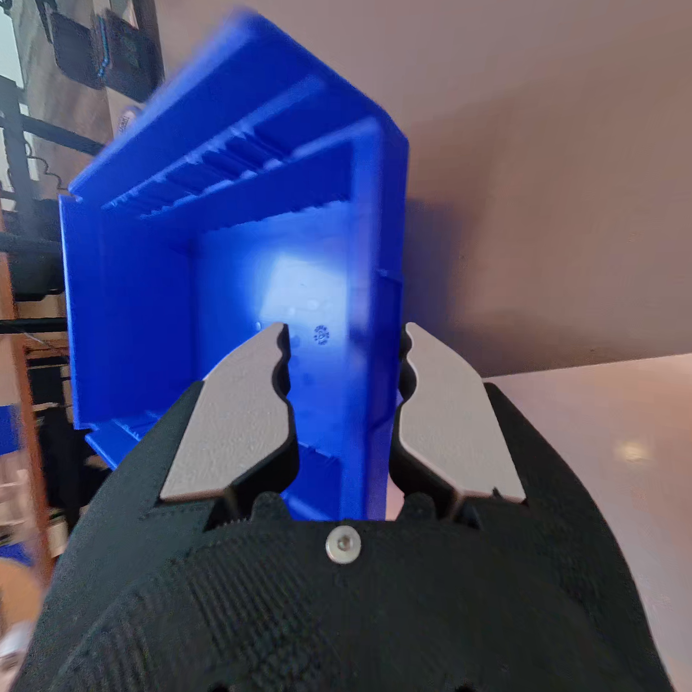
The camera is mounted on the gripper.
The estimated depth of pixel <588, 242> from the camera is 13 centimetres.
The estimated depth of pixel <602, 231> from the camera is 13 centimetres.
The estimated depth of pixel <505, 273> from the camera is 15 centimetres.
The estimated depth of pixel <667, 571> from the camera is 12 centimetres.
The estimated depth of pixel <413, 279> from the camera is 18 centimetres.
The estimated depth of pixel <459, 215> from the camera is 16 centimetres.
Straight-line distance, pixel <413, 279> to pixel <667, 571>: 18 centimetres.
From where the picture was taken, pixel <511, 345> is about 15 centimetres away.
